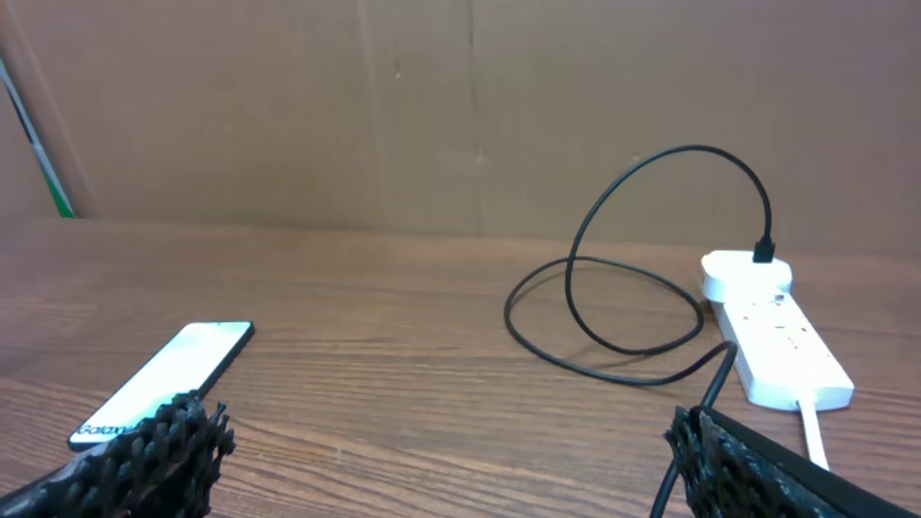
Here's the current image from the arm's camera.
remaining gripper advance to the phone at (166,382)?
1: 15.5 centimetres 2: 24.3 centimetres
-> 2
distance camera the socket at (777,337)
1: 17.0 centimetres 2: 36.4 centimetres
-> 2
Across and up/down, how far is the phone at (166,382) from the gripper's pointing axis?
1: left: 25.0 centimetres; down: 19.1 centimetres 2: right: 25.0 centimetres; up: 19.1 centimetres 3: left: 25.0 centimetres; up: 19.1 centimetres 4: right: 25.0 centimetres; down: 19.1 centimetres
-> 1
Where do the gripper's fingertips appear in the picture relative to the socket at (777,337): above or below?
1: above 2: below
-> 2
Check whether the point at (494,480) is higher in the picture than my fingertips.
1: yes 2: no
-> 2
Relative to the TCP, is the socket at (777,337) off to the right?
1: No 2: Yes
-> 2
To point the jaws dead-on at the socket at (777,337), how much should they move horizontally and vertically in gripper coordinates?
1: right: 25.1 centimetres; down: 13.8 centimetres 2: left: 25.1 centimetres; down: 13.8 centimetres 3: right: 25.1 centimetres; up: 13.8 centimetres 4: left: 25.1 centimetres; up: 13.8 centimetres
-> 1
